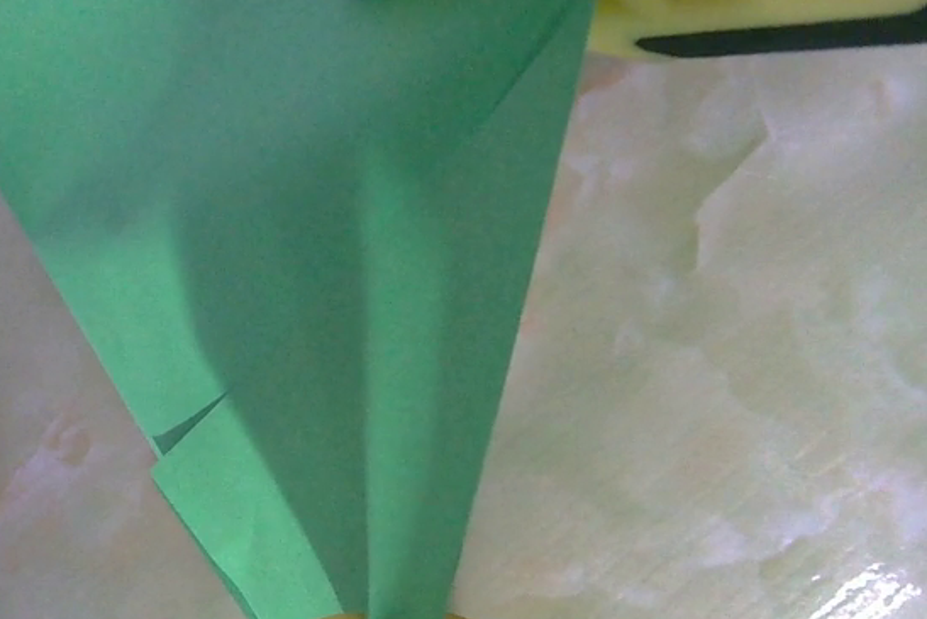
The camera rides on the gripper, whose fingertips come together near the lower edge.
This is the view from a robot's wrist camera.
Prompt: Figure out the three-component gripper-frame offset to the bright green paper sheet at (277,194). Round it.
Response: In gripper coordinates, the offset from the fingertips to the bright green paper sheet is 1 inch to the left, 2 inches up and 2 inches forward.

